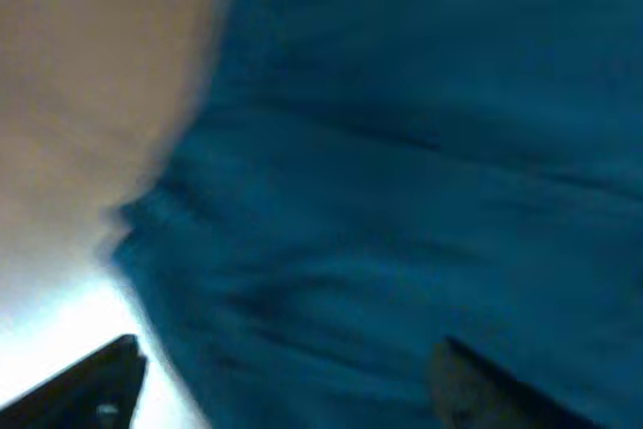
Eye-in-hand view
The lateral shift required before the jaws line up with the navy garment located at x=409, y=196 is 61 mm right.
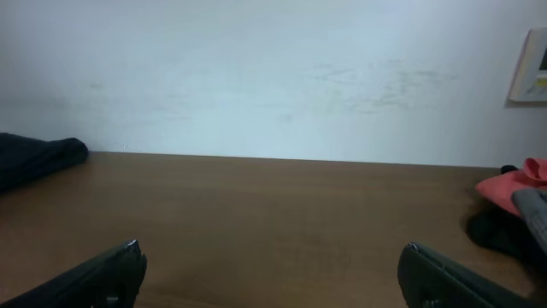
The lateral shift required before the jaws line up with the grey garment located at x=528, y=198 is 329 mm right.
